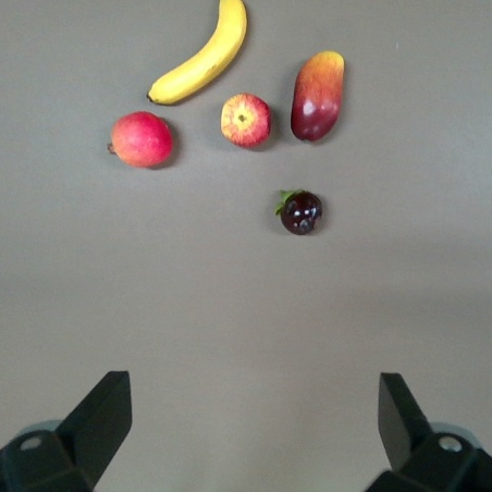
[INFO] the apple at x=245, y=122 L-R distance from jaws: left by 36 mm
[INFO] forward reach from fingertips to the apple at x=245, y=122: 397 mm
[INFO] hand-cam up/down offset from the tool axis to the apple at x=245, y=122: up by 174 mm
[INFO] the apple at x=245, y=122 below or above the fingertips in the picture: above
